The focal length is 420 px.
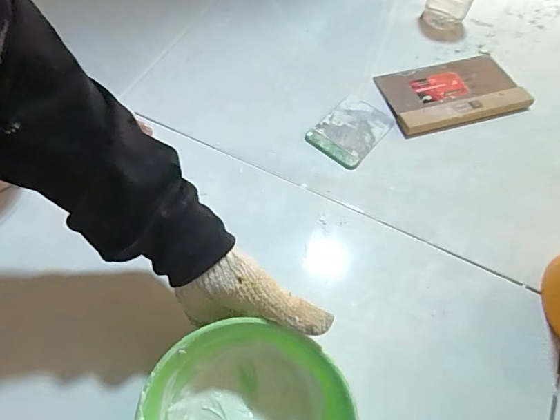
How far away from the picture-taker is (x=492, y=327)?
1.448 feet

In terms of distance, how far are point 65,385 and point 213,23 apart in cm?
65.3

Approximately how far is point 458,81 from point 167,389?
551 mm

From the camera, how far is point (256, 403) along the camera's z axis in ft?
1.225

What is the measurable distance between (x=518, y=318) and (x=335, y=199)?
239 mm

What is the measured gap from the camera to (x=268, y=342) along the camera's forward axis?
1.167 feet

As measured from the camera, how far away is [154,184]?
0.301 meters

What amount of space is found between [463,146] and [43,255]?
53.5 centimetres

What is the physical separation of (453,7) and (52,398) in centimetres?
73.0

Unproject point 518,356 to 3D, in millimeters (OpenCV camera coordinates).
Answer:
(244, 150, 426)

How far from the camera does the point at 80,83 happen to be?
10.79 inches

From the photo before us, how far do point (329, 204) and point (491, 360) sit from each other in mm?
241

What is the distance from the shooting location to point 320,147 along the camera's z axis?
54.8 centimetres

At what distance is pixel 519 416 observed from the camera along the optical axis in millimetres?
401

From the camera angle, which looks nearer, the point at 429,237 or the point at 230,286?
the point at 230,286

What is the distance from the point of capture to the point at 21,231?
0.474 metres

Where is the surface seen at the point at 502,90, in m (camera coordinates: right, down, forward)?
(0.316, -0.169, 0.592)

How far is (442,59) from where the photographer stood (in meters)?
0.641

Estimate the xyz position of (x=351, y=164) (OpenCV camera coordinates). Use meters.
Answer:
(0.092, -0.059, 0.539)

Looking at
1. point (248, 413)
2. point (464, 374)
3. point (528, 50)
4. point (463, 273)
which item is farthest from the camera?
point (528, 50)

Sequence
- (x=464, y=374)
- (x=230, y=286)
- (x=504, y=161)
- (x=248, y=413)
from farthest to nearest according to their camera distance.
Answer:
(x=504, y=161), (x=464, y=374), (x=248, y=413), (x=230, y=286)

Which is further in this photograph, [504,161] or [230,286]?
[504,161]

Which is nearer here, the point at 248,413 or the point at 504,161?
the point at 248,413
